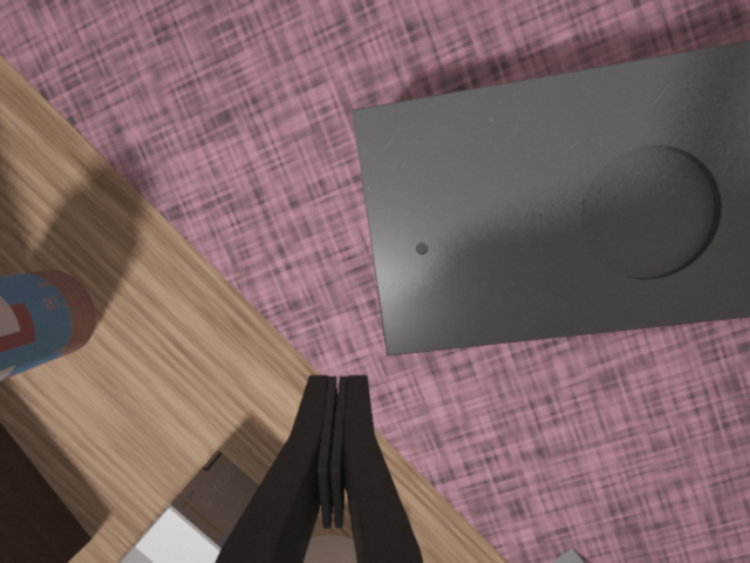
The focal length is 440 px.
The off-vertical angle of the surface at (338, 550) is 0 deg.
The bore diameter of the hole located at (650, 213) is 42 millimetres.
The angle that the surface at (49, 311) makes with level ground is 90 deg.
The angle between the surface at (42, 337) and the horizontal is 90 deg.
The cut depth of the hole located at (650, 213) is 3 millimetres.
